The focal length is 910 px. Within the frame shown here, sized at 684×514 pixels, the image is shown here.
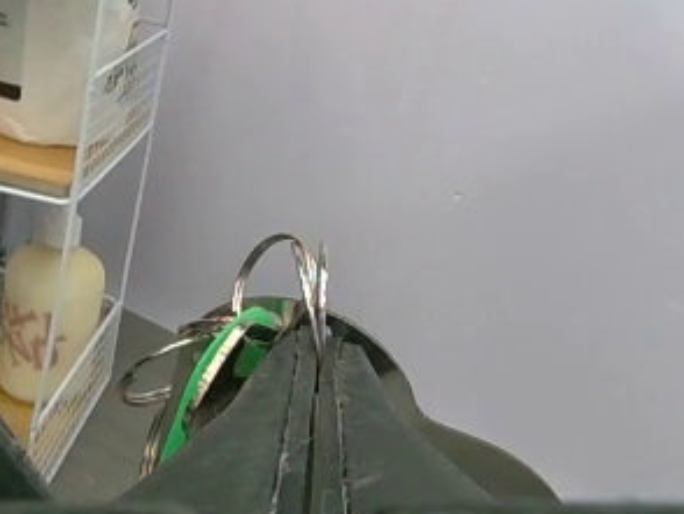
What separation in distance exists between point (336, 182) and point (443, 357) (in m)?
0.18

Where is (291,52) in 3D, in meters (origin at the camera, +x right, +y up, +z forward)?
(-0.044, 0.180, 0.798)

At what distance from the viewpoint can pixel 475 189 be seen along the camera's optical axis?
758 mm

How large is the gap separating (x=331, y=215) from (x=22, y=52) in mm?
334

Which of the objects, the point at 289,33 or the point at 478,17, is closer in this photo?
the point at 478,17

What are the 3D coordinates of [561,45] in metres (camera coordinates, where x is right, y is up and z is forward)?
(0.169, 0.163, 0.700)

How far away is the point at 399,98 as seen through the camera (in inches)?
30.21

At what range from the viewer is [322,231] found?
2.726 ft

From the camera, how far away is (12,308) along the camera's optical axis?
27.76 inches

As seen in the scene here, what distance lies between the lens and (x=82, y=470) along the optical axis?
27.38 inches

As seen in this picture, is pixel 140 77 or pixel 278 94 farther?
pixel 278 94

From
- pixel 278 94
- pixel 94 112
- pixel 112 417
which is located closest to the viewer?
pixel 94 112

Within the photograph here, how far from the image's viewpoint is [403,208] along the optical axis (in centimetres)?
79.1

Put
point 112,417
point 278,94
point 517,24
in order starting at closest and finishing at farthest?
point 517,24, point 112,417, point 278,94

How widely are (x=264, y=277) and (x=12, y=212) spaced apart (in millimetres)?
302

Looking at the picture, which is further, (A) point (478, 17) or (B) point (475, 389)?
(B) point (475, 389)

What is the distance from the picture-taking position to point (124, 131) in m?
0.65

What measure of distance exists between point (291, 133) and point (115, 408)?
11.24 inches

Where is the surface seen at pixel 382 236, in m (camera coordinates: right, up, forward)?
(0.036, 0.019, 0.806)

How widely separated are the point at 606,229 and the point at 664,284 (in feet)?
0.20

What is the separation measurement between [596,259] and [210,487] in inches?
26.82

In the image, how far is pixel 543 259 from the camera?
749 mm

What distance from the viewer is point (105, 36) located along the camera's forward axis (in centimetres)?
56.6
